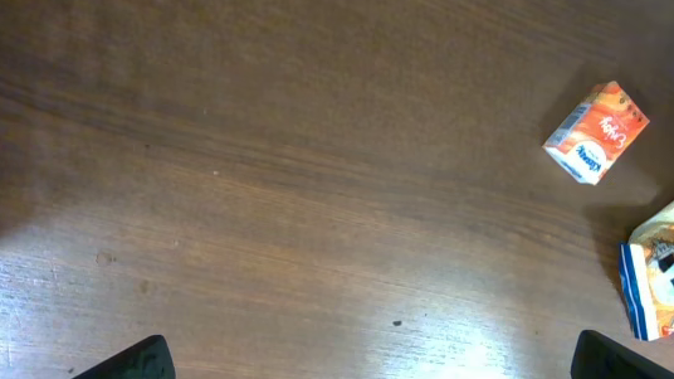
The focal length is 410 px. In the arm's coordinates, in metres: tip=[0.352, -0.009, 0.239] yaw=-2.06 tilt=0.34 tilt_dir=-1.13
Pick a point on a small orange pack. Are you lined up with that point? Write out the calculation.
Small orange pack: at (596, 132)
Where the gripper would land: (312, 196)
Gap right in the image: about 0.240 m
Gap up in the image: about 0.054 m
Image right, in the arm's axes = (cos(yaw), sin(yaw)) = (cos(-2.06), sin(-2.06)) = (-0.470, -0.883)
Image up, in the arm's axes = (-sin(yaw), cos(yaw)) = (0.883, -0.470)
Move = gap right * image right + gap up * image up = 0.240 * (-0.470, -0.883) + 0.054 * (0.883, -0.470) = (-0.065, -0.237) m
New position = tip + move = (0.352, -0.009) + (-0.065, -0.237) = (0.287, -0.246) m
Length of the move = sqrt((-0.065)^2 + (-0.237)^2) = 0.246 m
Lined up (within 0.02 m)? 0.246 >= 0.02, so no
